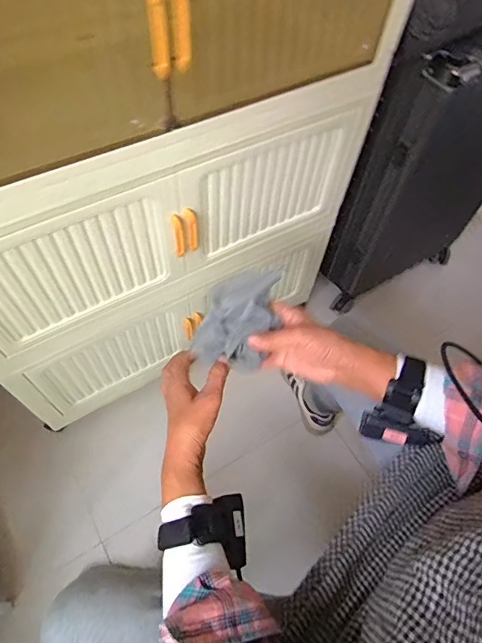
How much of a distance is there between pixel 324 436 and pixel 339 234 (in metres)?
0.505

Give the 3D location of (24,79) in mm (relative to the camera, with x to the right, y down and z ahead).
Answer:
(-367, -411, 723)

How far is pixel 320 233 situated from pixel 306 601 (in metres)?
0.715

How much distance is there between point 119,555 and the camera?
3.018 ft

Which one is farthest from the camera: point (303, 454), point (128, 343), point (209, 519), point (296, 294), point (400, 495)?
point (296, 294)

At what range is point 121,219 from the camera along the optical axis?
615 millimetres

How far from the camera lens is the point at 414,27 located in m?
0.627

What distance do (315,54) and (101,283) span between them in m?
0.460

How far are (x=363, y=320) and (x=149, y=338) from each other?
27.68 inches

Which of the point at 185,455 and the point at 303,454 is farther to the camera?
the point at 303,454

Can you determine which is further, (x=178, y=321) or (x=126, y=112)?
(x=178, y=321)

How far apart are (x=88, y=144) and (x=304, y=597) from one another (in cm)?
82.2

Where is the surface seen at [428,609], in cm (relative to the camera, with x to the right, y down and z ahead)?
(12.6, 19.3, 28.5)

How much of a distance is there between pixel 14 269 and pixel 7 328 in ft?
0.393

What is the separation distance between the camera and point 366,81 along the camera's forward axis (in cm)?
65.5

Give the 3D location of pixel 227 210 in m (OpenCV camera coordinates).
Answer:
(-0.023, -0.190, 0.728)

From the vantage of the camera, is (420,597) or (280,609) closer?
(420,597)

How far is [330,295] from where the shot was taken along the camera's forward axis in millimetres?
1243

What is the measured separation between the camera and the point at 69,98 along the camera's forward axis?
766 millimetres

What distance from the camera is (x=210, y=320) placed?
0.498m

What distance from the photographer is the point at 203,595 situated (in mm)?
352

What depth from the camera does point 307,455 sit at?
0.991 metres

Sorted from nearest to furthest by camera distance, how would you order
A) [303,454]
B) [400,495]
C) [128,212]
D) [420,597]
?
[420,597]
[400,495]
[128,212]
[303,454]
